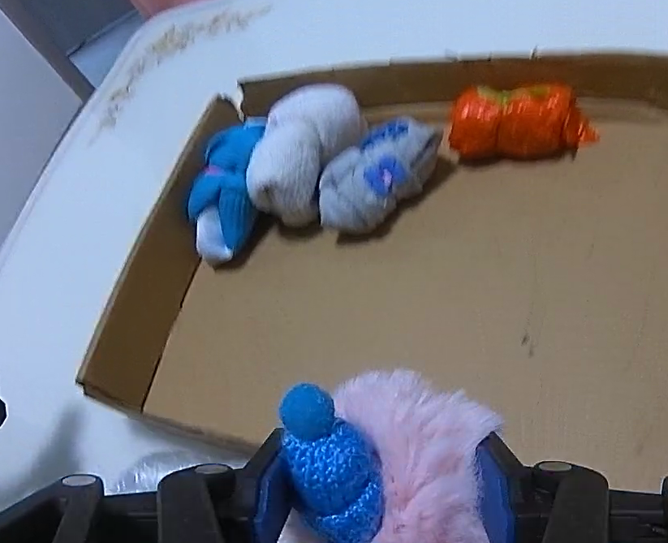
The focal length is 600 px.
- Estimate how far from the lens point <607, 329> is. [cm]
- 23.9 centimeters
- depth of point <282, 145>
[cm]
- 31.6 centimeters
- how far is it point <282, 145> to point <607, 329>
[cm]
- 18.8 centimeters
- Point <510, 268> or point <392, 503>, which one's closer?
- point <392, 503>
